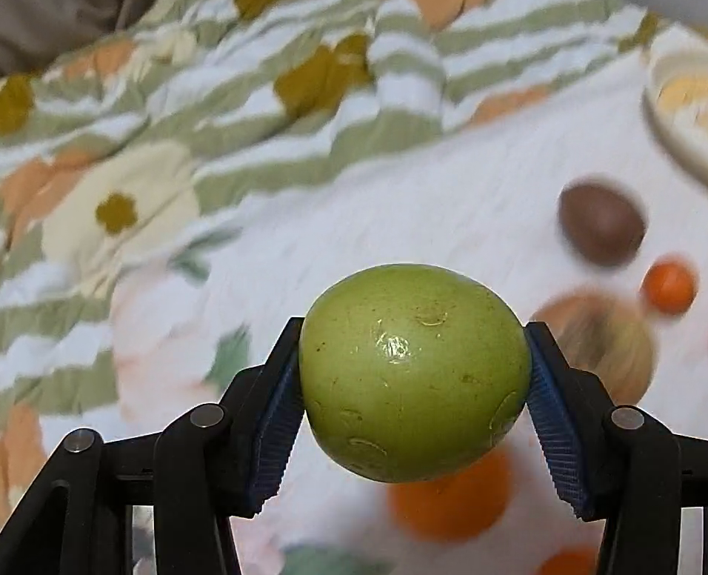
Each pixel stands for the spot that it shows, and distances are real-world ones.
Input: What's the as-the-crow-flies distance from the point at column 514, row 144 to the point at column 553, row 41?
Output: About 51.4 centimeters
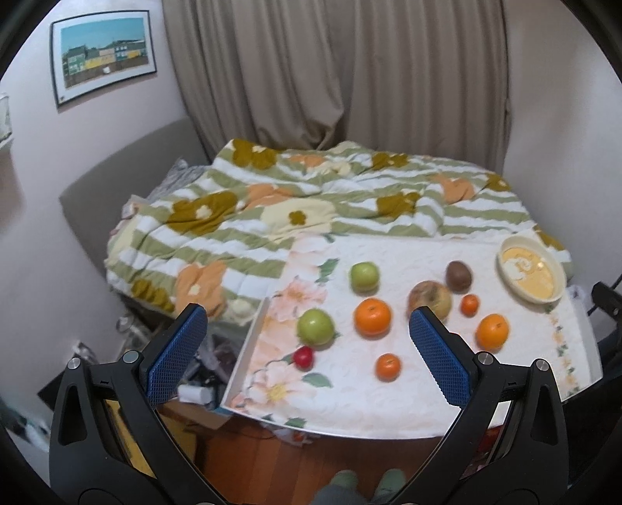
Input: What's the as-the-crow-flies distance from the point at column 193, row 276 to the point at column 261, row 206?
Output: About 38.4 centimeters
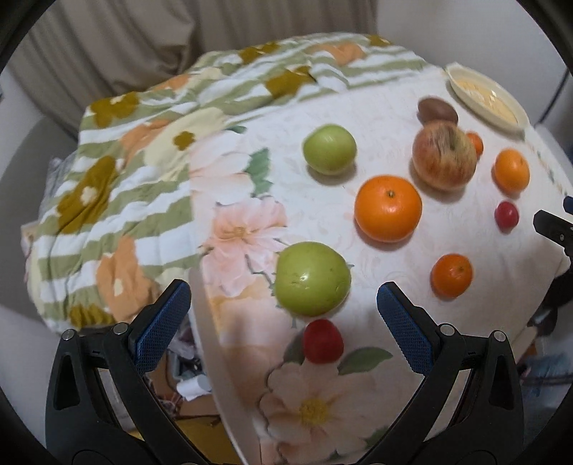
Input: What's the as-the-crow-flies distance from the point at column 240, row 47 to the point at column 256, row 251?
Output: About 137.8 centimeters
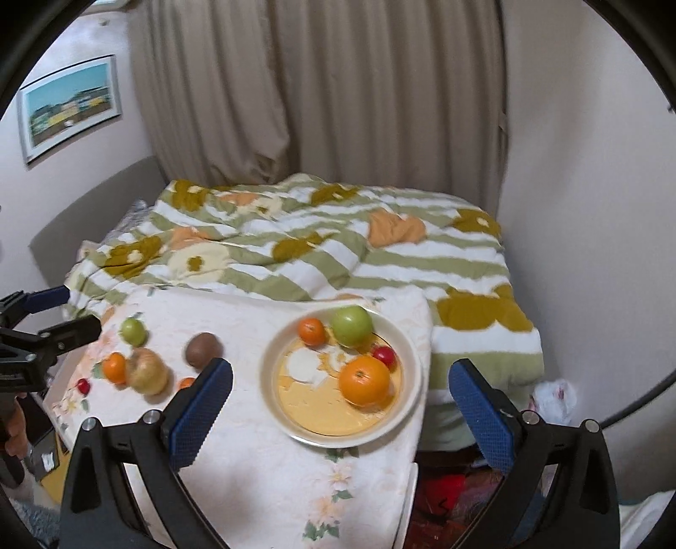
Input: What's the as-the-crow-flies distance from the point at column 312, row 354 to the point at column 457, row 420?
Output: About 40.0 centimeters
